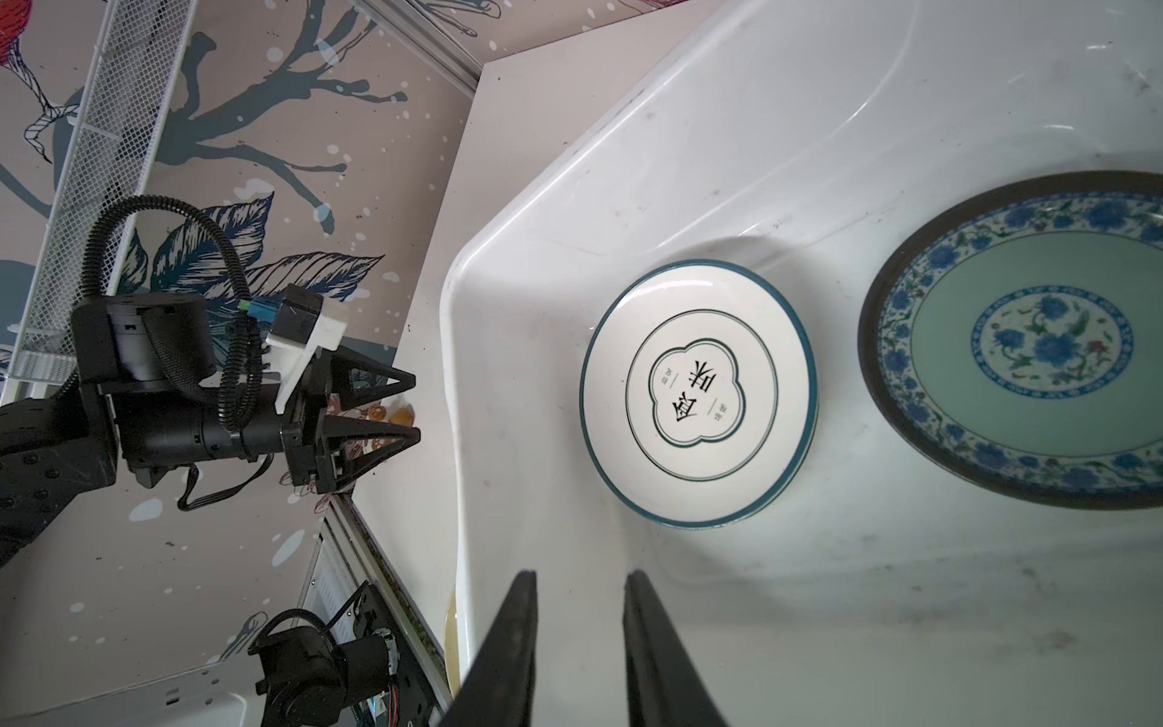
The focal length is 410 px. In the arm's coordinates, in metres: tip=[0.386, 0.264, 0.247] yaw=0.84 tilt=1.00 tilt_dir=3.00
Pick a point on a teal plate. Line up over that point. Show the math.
Teal plate: pixel (1011, 316)
Where the gripper would land: (808, 527)
Error right in the image: about 0.115 m
Error up in the image: about 0.102 m
Image right, in the arm's axes = (cos(yaw), sin(yaw)) = (cos(0.84), sin(0.84)) = (0.667, 0.745)
Image up, in the arm's axes = (-sin(yaw), cos(yaw)) = (-0.745, 0.667)
Move = error right * image right + error up * image up = 0.115 * (0.667, 0.745) + 0.102 * (-0.745, 0.667) = (0.001, 0.154) m
Target = tip + move = (0.386, 0.264) + (0.001, 0.154) = (0.387, 0.418) m
Length of the move = sqrt(0.001^2 + 0.154^2) = 0.154 m
Lined up already (within 0.02 m)? 0.154 >= 0.02, so no
